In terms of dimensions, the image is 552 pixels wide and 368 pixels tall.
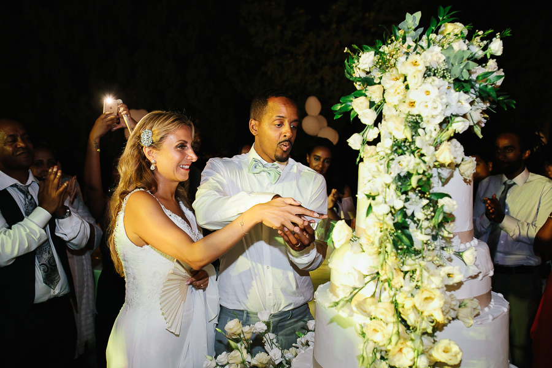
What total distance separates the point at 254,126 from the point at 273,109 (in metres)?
0.26

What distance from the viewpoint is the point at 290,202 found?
1.92 metres

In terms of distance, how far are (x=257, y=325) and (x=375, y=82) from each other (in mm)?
1245

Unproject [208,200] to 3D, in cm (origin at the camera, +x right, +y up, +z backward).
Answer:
(-40, -10, -238)

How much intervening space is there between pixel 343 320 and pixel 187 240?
94cm

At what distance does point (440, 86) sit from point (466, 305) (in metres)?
0.81

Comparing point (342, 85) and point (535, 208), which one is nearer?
point (535, 208)

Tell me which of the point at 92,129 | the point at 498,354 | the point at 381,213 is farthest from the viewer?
the point at 92,129

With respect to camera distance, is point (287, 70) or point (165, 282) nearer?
point (165, 282)

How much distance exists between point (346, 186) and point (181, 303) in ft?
15.4

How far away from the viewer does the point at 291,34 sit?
12.2m

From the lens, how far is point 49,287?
3205 mm

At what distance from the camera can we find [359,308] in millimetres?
1457

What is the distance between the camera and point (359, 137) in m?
1.54

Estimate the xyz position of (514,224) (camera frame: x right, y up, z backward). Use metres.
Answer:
(2.40, -0.40, -4.08)

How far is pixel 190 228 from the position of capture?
8.54 feet

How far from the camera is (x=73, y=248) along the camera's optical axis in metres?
3.62

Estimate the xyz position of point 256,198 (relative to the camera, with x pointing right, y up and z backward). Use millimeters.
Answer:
(-102, -76, -2139)

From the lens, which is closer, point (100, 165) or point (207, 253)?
point (207, 253)

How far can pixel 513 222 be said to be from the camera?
4086 millimetres

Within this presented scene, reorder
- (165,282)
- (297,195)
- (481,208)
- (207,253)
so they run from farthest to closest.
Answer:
(481,208)
(297,195)
(165,282)
(207,253)

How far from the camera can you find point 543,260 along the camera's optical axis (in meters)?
4.42

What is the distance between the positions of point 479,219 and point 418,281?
3703 mm
